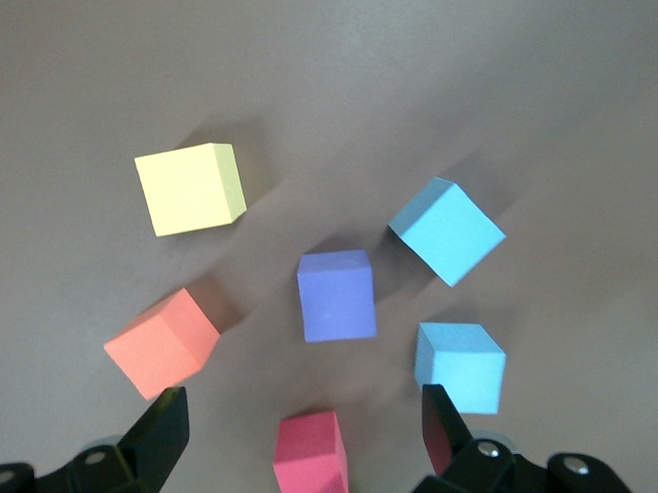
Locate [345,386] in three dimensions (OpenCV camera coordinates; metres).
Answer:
(0.015, 0.142, 0.408)

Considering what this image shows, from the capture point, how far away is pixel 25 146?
34.7cm

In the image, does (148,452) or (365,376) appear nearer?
(148,452)

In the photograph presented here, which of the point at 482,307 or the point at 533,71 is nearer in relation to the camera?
the point at 533,71

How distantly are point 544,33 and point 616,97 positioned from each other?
0.279 feet

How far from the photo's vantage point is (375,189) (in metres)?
0.360

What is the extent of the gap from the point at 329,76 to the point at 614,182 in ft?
0.899

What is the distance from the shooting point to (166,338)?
1.068 feet

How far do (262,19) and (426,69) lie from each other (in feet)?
0.465

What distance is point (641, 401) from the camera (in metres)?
0.417

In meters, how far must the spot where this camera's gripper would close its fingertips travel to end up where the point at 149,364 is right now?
0.222

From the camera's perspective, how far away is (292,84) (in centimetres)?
33.7

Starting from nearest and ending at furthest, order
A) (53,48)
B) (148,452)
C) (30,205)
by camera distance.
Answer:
(148,452) < (53,48) < (30,205)

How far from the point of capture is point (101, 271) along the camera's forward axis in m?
0.376

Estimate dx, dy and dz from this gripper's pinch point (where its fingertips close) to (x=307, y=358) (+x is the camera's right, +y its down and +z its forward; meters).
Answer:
(-0.013, 0.052, 0.236)

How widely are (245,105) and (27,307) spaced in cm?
29.1

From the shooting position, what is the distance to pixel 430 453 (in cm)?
13.3

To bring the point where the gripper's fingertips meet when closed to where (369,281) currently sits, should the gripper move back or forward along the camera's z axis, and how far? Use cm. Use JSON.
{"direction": "forward", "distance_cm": 15.6}

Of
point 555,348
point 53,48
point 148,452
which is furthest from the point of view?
point 555,348

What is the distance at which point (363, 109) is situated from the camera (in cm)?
34.2

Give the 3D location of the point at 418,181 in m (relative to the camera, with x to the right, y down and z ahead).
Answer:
(0.079, -0.060, 0.358)

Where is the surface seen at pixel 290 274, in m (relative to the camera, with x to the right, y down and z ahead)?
(-0.039, 0.025, 0.379)

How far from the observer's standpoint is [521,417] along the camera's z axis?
421 millimetres

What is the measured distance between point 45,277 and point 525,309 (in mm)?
467

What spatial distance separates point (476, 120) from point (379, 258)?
0.488ft

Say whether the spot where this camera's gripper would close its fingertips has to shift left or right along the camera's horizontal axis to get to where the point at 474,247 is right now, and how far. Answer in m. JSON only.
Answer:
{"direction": "right", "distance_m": 0.123}

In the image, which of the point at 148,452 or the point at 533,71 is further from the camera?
the point at 533,71
